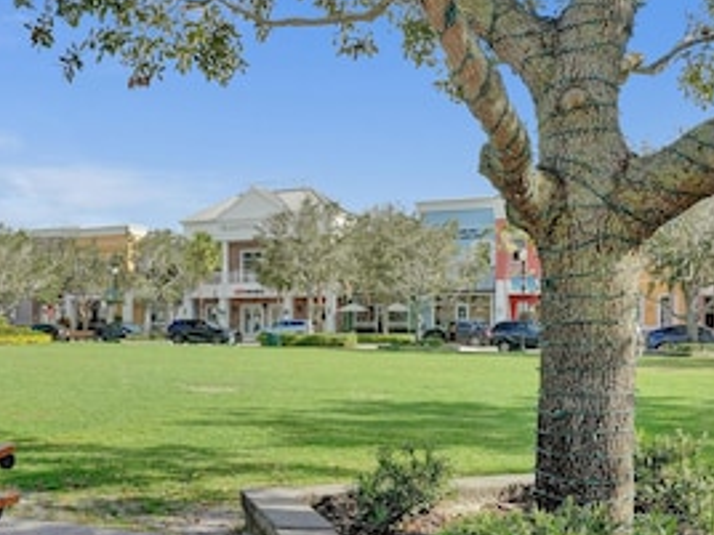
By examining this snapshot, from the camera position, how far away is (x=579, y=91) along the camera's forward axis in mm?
4895

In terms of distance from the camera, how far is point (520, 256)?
57.6 metres

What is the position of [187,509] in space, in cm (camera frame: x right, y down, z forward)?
(-130, 186, 702)

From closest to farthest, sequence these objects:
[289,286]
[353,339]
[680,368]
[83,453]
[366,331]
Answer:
1. [83,453]
2. [680,368]
3. [353,339]
4. [289,286]
5. [366,331]

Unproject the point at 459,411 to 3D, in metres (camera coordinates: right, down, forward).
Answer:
(1.57, 2.25, 14.60)

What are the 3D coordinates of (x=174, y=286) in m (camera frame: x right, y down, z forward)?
(-12.29, 1.29, 61.81)

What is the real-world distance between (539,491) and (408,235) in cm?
4527

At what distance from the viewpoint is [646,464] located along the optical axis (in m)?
5.89

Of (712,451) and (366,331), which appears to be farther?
(366,331)

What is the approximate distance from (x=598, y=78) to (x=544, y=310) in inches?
47.9

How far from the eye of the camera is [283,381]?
65.5ft

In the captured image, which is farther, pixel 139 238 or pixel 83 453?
pixel 139 238

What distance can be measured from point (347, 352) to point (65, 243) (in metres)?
34.3

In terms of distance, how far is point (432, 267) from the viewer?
166ft

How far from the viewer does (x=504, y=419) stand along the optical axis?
13.6 meters

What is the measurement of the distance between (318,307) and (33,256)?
19.2 metres

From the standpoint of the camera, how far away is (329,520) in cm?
547

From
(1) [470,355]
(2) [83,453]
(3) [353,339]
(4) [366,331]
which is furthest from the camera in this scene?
(4) [366,331]

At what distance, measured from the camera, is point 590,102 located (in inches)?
192

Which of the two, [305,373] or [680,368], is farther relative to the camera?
[680,368]

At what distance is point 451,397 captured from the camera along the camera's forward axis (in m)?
17.0

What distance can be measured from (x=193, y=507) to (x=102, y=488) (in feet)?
3.53

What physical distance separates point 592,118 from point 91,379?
17.0m
